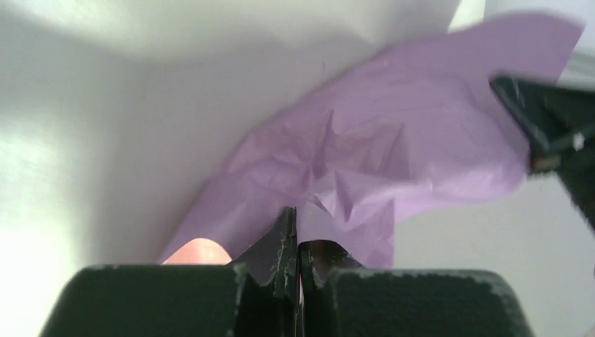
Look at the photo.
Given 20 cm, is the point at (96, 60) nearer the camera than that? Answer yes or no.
yes

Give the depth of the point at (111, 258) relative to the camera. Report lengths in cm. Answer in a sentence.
The camera's distance to the point at (111, 258) comes out to 17.5 cm.

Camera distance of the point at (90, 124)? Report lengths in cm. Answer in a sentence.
From where the picture was taken, the point at (90, 124) is about 13.2 cm away.

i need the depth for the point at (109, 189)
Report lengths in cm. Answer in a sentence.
The camera's distance to the point at (109, 189) comes out to 15.4 cm.

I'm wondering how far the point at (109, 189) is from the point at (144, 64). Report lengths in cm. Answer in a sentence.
The real-world distance between the point at (144, 64) and the point at (109, 189) is approximately 6.5 cm.

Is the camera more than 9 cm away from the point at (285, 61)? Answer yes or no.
yes

